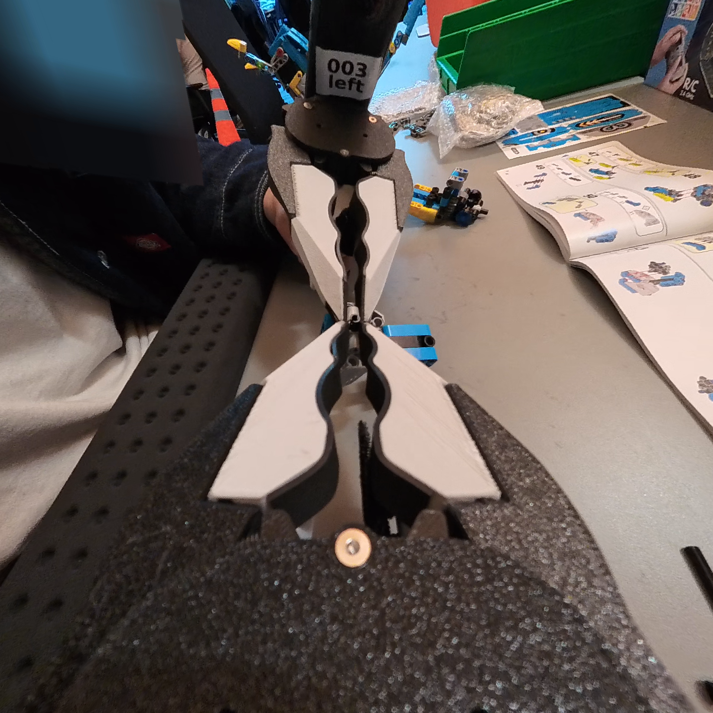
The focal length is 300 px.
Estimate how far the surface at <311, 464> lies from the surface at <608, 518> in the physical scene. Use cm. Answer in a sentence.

Taking depth into account, the surface at <608, 518> and the surface at <311, 464> are 15.7 cm apart.

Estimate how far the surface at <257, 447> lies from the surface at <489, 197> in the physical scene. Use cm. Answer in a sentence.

Taking depth into account, the surface at <489, 197> and the surface at <257, 447> are 36.9 cm apart.

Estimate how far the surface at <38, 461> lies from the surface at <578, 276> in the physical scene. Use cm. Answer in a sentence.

Taking depth into account, the surface at <578, 276> and the surface at <38, 461> are 43.3 cm apart.

